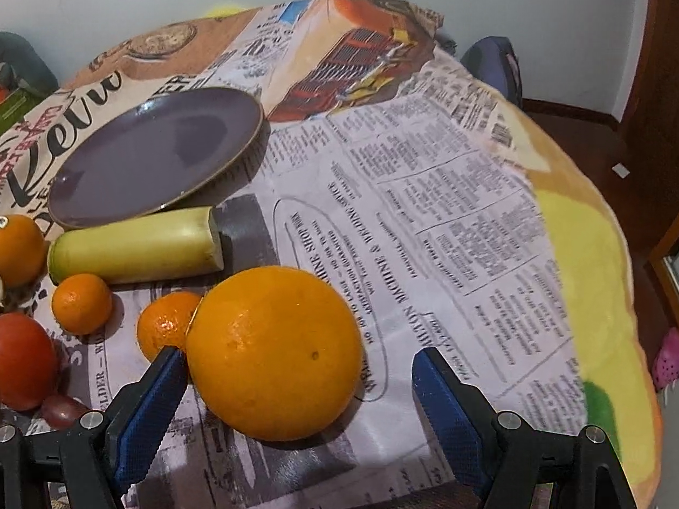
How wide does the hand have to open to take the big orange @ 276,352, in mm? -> approximately 57 mm
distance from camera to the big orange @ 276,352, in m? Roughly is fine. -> approximately 0.09 m
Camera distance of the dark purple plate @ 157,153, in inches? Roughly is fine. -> approximately 10 in
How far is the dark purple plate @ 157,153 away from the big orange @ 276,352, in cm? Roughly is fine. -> approximately 23 cm
